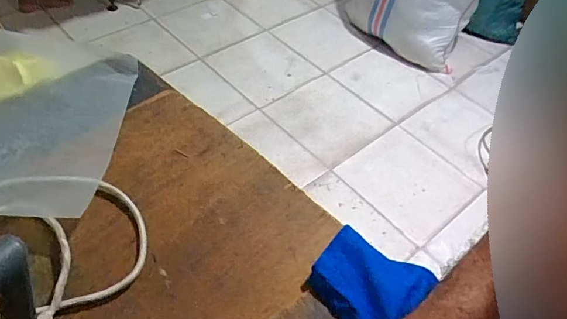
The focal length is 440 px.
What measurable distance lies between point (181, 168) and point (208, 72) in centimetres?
147.0

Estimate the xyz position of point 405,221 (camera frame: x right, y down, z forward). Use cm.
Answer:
(41.5, 21.3, 156.4)

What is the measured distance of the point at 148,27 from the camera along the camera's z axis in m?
2.03

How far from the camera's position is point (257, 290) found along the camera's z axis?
451 millimetres

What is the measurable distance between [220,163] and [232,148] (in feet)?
0.09

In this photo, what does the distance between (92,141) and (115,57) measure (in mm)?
154

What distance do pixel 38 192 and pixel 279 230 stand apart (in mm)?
271

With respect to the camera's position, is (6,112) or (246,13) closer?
(6,112)

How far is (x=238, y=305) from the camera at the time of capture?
1.437 ft

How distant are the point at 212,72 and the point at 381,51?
817 millimetres

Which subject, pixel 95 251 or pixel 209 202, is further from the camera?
pixel 209 202

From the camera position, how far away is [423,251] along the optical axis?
4.889 ft

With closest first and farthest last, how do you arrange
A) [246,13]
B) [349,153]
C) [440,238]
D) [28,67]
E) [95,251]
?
[95,251]
[28,67]
[440,238]
[349,153]
[246,13]

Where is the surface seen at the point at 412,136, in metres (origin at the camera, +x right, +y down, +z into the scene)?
(0.521, -0.096, 1.846)

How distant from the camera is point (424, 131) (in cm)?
188.3

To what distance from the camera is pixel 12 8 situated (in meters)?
2.20

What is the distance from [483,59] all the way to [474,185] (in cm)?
84.0

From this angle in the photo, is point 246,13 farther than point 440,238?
Yes

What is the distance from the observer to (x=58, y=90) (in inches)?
22.14

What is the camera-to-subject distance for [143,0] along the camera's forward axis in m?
2.15

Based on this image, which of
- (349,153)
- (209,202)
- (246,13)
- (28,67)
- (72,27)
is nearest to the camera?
(209,202)

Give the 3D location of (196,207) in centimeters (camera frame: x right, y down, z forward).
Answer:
(-10.1, 5.5, 49.8)

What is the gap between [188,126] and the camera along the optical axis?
56.6cm
